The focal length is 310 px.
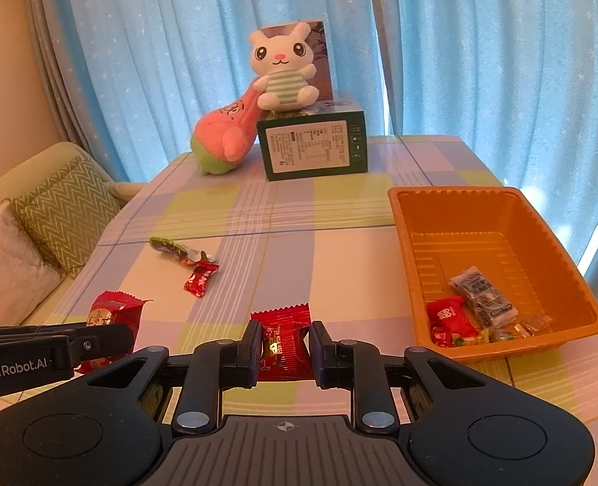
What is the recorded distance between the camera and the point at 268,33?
0.556 metres

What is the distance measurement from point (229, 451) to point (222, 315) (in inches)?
13.44

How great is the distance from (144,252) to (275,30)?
513 mm

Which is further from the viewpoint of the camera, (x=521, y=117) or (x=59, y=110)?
(x=59, y=110)

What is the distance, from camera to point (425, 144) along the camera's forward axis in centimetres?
71.4

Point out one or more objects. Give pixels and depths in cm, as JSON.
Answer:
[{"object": "green box", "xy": [313, 147], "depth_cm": 59.2}, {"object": "small red candy", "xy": [284, 345], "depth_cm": 13.3}, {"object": "orange tray", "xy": [409, 257], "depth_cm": 31.8}, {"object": "white bunny plush", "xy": [282, 73], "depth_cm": 54.1}, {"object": "pink plush", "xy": [227, 134], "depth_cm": 64.1}]

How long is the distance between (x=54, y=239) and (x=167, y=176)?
65.5 cm

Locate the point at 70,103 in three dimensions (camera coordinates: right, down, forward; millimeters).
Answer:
(-1095, -695, 1136)

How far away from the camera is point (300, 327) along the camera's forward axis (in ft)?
0.469

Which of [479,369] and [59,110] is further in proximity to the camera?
[59,110]

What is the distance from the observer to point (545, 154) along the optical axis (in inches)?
27.73

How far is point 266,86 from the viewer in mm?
558

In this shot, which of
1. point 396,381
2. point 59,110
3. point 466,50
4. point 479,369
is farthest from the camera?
point 59,110

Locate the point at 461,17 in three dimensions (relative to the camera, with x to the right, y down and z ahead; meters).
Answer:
(0.416, -0.569, 0.570)

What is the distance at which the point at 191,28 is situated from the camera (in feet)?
2.588

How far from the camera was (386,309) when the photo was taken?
35.0 centimetres

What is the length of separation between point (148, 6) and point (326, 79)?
771mm

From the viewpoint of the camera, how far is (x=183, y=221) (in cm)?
56.0
